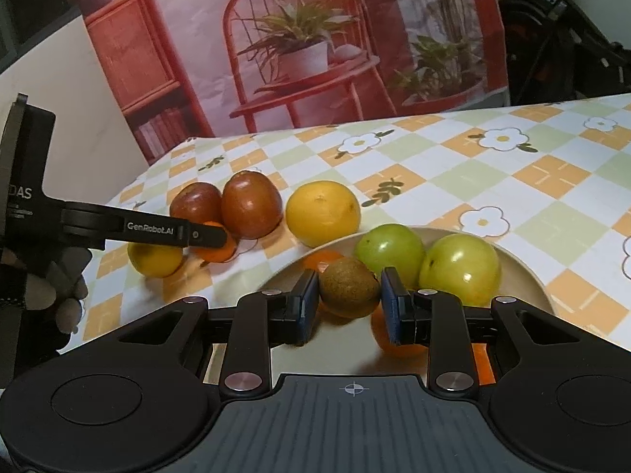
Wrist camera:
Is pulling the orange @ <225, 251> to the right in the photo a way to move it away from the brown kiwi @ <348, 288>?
No
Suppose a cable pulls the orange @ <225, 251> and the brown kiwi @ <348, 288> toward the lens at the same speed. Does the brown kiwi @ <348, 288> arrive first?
Yes
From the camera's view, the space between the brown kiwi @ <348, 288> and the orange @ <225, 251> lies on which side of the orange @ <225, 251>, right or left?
Right
